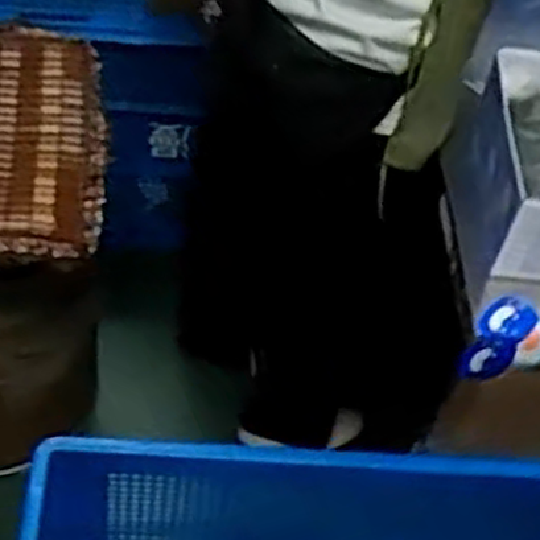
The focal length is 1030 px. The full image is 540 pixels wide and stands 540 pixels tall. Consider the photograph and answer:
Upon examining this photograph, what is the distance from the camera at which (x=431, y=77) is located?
1219 millimetres

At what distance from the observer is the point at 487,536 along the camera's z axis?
4.209 ft

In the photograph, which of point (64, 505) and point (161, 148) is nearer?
point (64, 505)

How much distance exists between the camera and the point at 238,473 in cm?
119.2

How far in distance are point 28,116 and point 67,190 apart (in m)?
0.126

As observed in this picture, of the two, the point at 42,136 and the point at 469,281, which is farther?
the point at 42,136

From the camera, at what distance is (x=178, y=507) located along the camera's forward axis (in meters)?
1.227

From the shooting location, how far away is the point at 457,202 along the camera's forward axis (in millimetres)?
1165

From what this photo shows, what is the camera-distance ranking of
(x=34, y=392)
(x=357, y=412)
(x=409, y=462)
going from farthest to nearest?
(x=357, y=412) → (x=34, y=392) → (x=409, y=462)

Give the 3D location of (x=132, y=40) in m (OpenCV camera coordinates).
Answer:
(-0.210, -0.348, 1.584)

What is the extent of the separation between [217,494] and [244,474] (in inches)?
1.90

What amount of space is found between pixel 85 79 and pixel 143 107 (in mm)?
312

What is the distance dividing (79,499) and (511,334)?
20.96 inches

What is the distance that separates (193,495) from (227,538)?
0.103 m

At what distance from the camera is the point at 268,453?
1.175 m

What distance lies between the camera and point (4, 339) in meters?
1.357

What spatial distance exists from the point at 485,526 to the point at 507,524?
27mm

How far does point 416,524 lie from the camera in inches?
50.92

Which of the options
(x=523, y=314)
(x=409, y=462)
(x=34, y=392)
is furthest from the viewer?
(x=34, y=392)

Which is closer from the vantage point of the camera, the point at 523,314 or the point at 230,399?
the point at 523,314

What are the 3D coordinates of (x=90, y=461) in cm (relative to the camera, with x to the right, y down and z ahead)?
(-20.3, 21.7, 114.7)

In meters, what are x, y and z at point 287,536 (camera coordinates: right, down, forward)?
(0.022, 0.335, 1.281)

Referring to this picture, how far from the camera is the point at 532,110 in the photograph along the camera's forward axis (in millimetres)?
1174
